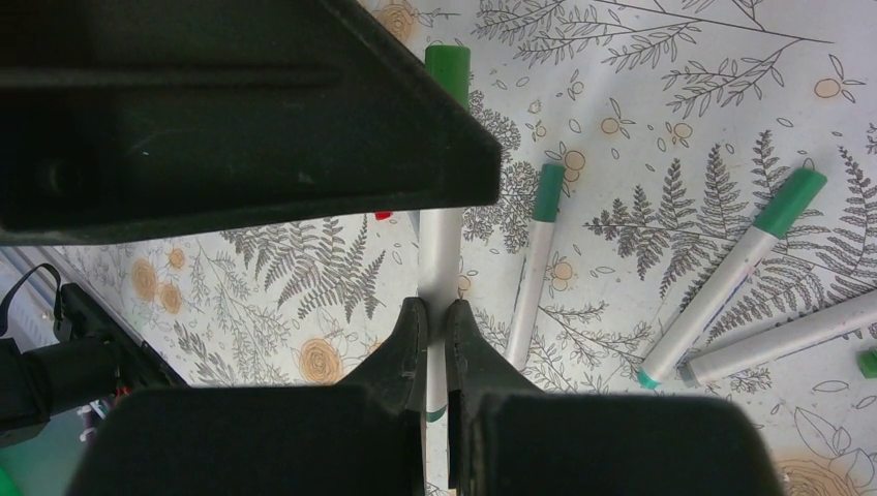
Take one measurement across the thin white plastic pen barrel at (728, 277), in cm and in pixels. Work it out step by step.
Physical span ≈ 12.3 cm
Edges: (644, 385), (814, 170)
Apparent span = √((814 − 644)² + (385 − 170)²) = 274 px
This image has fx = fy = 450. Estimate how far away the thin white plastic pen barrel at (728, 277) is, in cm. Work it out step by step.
Depth = focal length × physical span / apparent span = 450 × 12.3 / 274 = 20.2 cm
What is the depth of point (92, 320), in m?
0.45
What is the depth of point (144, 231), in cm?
7.2
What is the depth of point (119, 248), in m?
0.43
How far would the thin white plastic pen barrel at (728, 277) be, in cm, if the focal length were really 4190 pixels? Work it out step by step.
Depth = focal length × physical span / apparent span = 4190 × 12.3 / 274 = 188.1 cm
